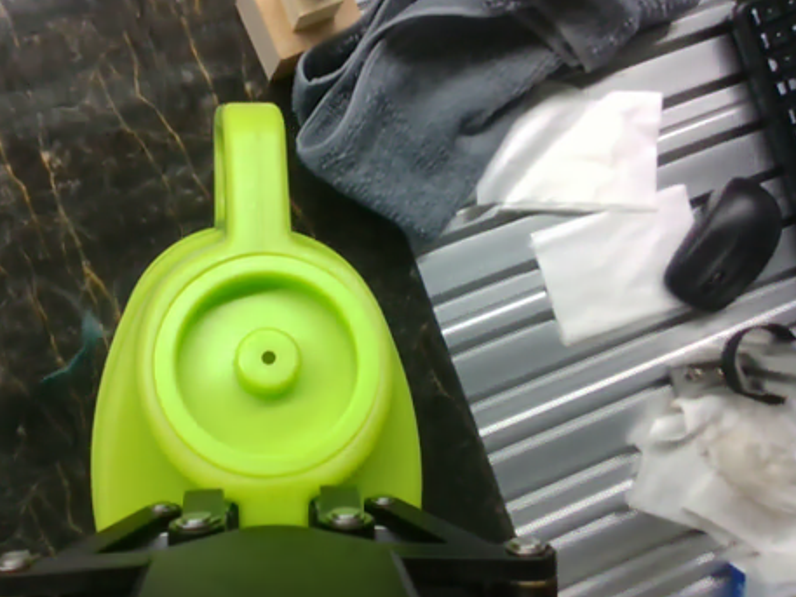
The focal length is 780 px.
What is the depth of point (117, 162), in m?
0.538
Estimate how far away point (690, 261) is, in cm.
58.4
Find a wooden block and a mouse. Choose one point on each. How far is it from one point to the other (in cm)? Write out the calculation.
Wooden block: at (298, 11), depth ≈ 47.1 cm
Mouse: at (716, 246), depth ≈ 57.8 cm
Offset across the image ≈ 33.6 cm
Depth offset = 57.8 - 47.1 = 10.7 cm
Straight-line distance = √(offset across the image² + depth offset²) = √(33.6² + 10.7²) = 35.3 cm
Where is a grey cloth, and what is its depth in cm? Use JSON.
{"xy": [472, 80], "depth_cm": 53.2}
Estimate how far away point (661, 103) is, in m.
0.601
